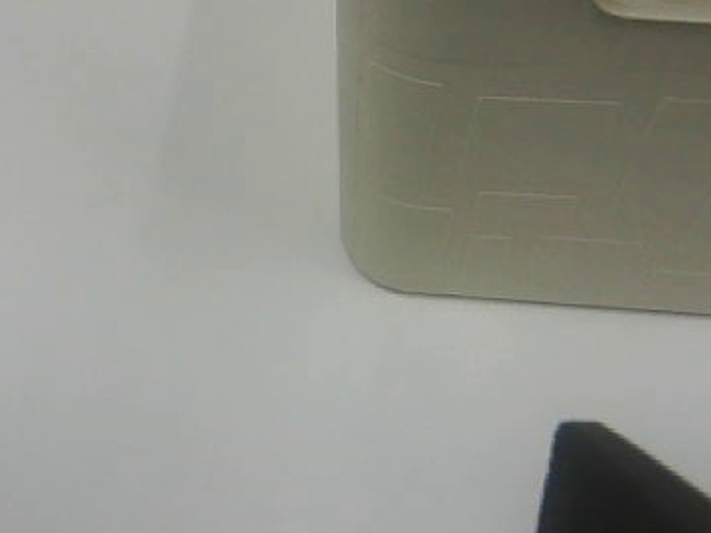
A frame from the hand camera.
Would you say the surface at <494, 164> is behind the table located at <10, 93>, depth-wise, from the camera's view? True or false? false
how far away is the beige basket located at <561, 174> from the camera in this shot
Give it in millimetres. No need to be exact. about 359 mm
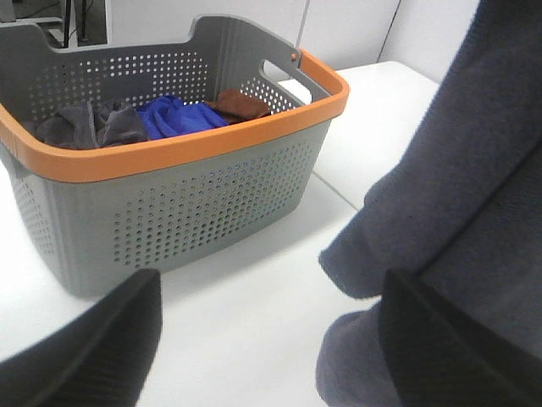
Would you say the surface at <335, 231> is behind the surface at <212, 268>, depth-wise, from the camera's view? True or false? true
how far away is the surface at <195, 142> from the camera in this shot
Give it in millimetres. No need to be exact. about 362 mm
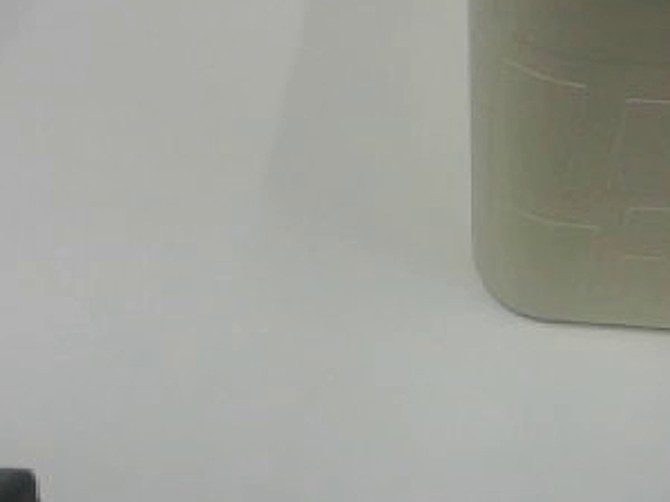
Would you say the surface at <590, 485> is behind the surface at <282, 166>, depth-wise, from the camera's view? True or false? false
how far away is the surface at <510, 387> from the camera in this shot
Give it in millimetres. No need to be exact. about 408 mm
